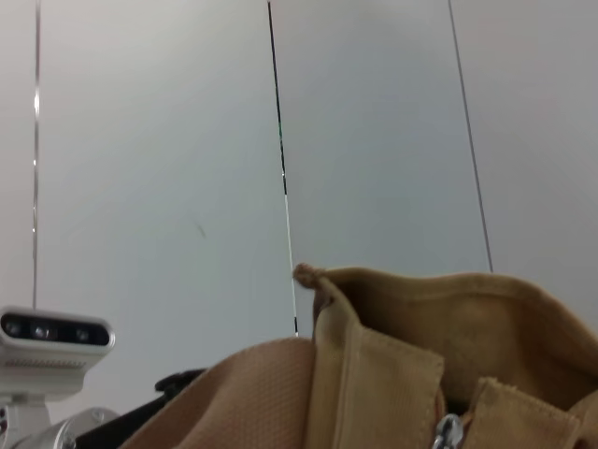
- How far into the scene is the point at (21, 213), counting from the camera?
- 737 mm
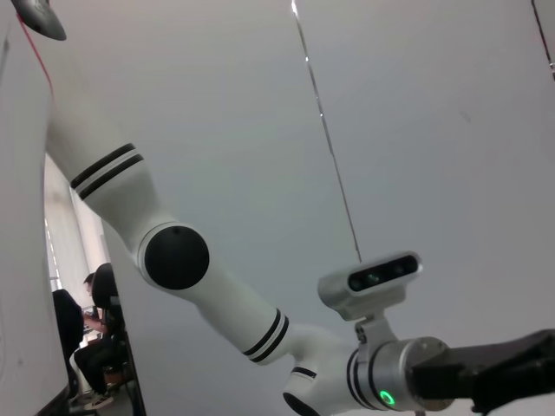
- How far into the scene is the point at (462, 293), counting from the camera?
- 884 mm
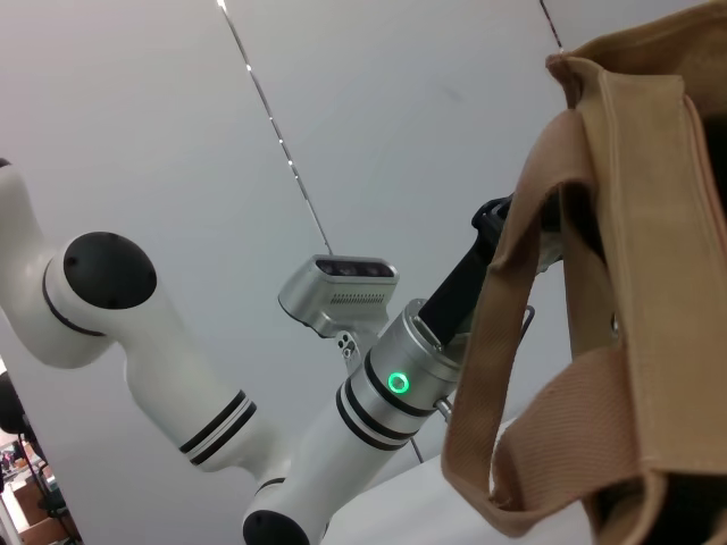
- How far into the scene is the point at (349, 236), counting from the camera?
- 872 mm
